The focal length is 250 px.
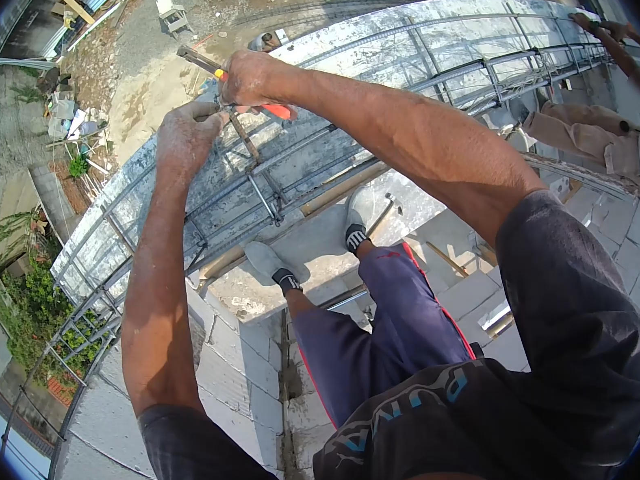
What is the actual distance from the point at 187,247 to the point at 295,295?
0.530m

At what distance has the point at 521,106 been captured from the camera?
794mm

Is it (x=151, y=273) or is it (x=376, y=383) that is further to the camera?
(x=376, y=383)

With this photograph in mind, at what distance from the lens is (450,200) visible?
0.192 meters

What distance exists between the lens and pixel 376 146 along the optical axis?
202 millimetres

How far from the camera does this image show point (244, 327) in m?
1.173

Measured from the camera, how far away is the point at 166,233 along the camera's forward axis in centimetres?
21.7

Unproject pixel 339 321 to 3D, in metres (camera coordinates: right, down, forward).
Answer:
(0.057, 0.243, 0.717)

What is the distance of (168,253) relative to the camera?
21.7cm

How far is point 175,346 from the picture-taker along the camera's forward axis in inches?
7.75

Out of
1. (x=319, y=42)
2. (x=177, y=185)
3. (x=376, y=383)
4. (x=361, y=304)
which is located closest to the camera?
(x=177, y=185)

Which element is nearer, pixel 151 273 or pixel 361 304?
pixel 151 273

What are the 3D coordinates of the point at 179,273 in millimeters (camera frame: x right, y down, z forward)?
(-148, 36, 233)

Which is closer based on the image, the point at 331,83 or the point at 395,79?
the point at 331,83

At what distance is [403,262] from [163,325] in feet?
1.909

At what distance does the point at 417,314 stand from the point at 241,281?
79.0 cm

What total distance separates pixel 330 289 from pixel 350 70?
3.250 feet

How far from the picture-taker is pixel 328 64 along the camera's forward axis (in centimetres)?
33.5

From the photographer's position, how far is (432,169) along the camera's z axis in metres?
0.178

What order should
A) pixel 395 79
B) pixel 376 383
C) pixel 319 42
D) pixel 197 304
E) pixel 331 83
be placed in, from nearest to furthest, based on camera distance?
pixel 331 83 < pixel 319 42 < pixel 395 79 < pixel 376 383 < pixel 197 304

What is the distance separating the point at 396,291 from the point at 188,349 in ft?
1.503

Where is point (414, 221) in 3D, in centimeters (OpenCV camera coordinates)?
(41.2, -7.8, 103.8)

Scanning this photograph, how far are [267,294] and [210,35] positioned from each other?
6569 millimetres
